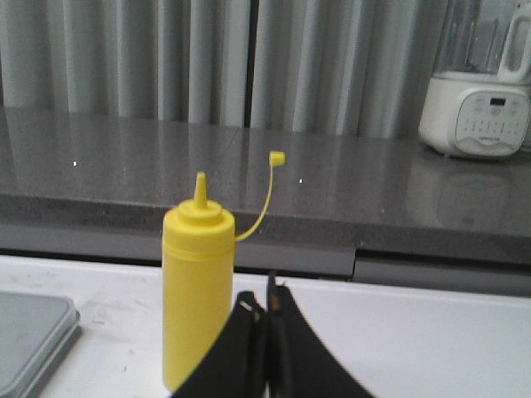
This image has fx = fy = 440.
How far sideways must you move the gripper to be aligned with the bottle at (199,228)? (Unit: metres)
left: 0.051m
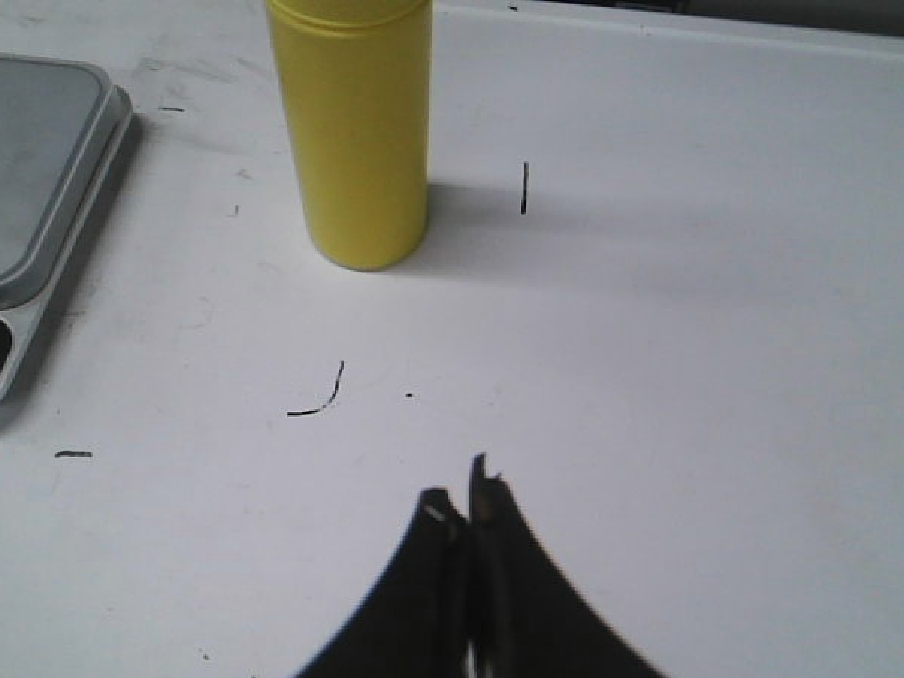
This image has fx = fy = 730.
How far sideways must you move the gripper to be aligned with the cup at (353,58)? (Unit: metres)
left: 0.040m
